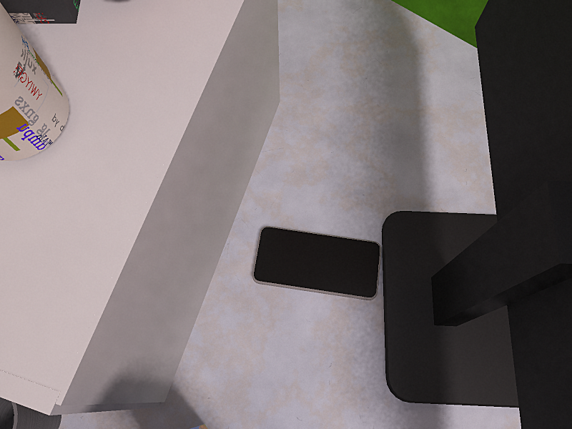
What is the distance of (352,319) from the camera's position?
1.842 feet

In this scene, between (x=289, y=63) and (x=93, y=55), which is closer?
(x=93, y=55)

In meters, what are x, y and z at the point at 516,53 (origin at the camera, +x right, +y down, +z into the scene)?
(0.201, -0.140, 0.427)

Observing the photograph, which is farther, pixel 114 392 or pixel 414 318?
pixel 414 318

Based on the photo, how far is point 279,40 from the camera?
70.0 centimetres

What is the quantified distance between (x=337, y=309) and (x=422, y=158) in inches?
8.97

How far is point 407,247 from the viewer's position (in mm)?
581

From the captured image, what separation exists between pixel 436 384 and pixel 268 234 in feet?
0.82

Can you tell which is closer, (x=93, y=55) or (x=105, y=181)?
(x=105, y=181)

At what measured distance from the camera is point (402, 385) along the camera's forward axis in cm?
52.7

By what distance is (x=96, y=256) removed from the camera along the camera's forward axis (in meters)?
0.32

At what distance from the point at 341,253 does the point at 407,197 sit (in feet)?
0.38

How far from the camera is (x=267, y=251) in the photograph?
581 mm

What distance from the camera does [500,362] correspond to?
0.54 m

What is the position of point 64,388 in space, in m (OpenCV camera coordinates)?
(-0.131, 0.103, 0.290)

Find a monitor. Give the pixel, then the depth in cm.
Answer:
(506, 252), 37.1 cm

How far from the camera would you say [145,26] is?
384 mm

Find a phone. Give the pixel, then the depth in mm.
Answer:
[317, 262], 576 mm

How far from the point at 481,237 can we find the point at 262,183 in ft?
0.94
